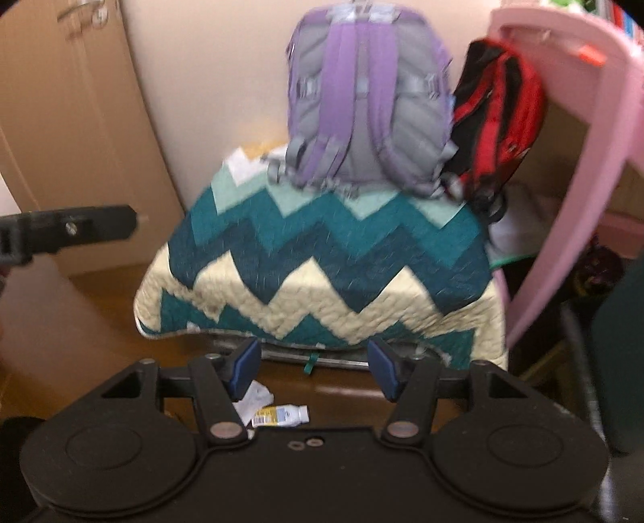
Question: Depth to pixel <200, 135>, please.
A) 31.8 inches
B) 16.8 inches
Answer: A

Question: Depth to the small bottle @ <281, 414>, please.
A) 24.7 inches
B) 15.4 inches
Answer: A

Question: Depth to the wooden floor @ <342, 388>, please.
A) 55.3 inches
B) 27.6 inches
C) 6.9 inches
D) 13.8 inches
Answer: B

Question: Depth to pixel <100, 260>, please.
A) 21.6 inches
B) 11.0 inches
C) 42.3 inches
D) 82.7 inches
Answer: C

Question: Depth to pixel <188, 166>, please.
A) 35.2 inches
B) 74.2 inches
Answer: A

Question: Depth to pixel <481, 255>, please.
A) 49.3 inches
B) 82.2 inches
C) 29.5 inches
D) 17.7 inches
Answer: D

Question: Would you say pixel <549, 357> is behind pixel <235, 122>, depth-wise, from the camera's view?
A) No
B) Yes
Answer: A

